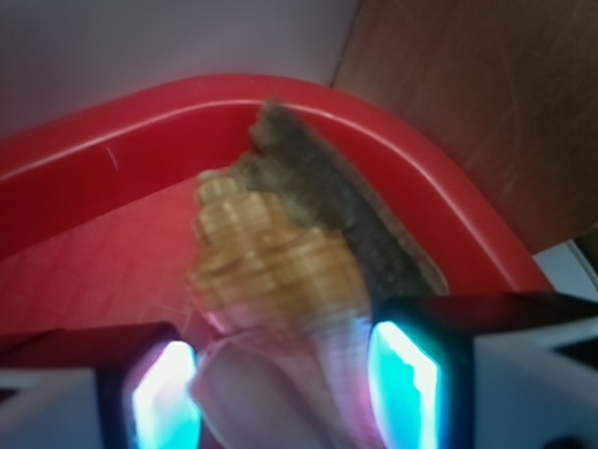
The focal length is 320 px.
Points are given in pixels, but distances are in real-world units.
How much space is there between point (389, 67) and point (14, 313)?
4.29 inches

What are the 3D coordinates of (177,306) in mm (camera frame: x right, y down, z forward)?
(-28, 19, 74)

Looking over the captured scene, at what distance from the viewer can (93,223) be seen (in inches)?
3.02

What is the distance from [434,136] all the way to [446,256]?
30 mm

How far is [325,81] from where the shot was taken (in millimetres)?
103

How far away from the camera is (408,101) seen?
8.4 centimetres

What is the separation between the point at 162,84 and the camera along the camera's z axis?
0.075m

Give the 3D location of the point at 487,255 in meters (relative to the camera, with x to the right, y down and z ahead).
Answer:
(0.041, 0.007, 0.070)

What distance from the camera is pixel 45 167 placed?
0.208 feet

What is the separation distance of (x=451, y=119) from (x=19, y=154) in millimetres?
97

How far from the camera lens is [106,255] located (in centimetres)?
7.4

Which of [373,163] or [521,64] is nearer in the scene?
[521,64]

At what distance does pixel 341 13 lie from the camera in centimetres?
8.4

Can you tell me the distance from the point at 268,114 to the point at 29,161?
0.177 ft

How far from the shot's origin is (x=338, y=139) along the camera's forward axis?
8.2 centimetres

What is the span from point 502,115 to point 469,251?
0.097ft

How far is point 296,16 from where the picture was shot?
0.079 m

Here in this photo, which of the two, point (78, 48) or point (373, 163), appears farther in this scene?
point (373, 163)

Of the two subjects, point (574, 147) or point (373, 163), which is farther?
point (373, 163)

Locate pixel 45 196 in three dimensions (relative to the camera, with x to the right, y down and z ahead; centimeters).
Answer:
(-5.7, -0.6, 6.7)
